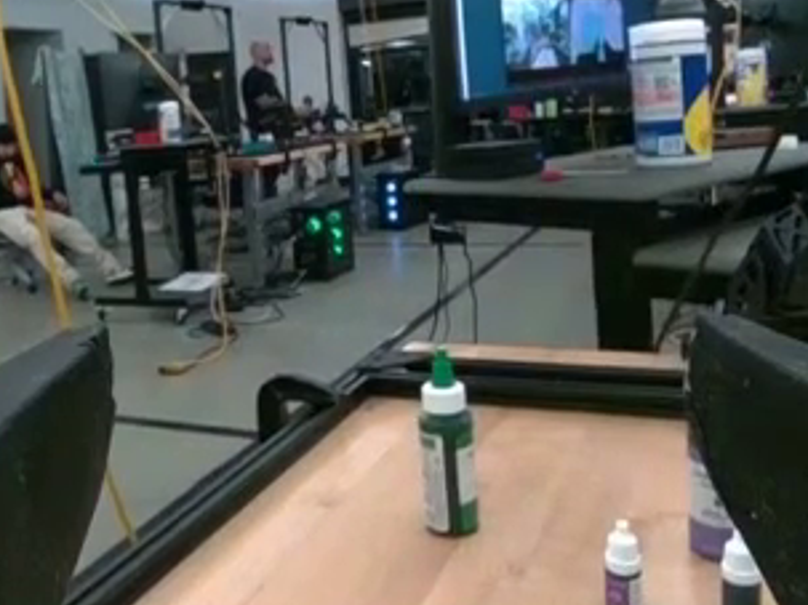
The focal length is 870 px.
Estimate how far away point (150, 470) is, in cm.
273.4
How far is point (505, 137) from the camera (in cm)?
145.8
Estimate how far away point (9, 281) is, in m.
5.31
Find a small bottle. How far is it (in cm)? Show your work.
Position in the image: (446, 419)
Opposite edges: (442, 350), (451, 533)
Span in the image = √((451 − 442)² + (533 − 350)²) = 183 px
True span ≈ 11.7 cm
Depth = focal length × true span / span in the image = 870 × 11.7 / 183 = 55.6 cm
